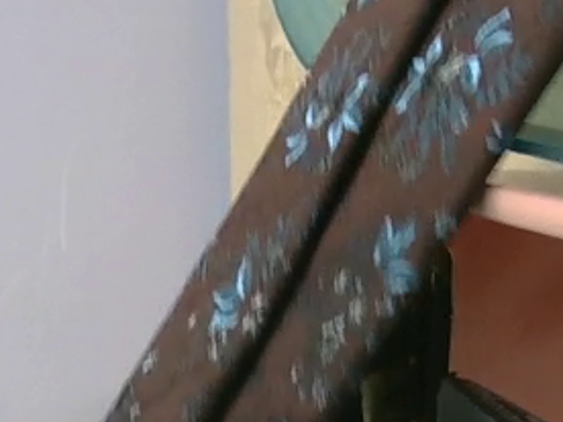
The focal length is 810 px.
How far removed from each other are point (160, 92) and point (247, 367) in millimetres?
466

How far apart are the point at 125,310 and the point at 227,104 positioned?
6.60 inches

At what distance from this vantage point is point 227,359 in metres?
0.121

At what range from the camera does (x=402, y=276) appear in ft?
0.381

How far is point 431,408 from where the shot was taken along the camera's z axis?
0.651 feet

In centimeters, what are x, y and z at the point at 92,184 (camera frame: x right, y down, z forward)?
(-13.4, -1.9, 56.5)

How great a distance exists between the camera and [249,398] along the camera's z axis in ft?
0.393

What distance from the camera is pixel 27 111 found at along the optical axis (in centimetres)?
54.4

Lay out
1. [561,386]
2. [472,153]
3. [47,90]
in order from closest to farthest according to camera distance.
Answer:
[472,153] → [561,386] → [47,90]

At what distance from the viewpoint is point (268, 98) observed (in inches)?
19.08

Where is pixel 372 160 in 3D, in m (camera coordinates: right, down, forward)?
(0.013, -0.007, 0.124)

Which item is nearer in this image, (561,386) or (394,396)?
(561,386)

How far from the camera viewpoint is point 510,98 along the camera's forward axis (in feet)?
0.378

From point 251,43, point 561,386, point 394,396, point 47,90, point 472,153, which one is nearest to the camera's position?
point 472,153

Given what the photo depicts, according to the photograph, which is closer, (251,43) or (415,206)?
(415,206)

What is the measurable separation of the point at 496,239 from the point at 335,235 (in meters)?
0.043

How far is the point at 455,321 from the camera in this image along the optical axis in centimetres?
15.6

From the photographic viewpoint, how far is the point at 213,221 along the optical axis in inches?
23.37

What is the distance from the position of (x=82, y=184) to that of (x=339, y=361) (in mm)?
474

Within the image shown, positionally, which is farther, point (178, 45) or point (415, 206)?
point (178, 45)

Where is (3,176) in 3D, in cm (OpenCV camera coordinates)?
(-19.2, -2.4, 54.6)
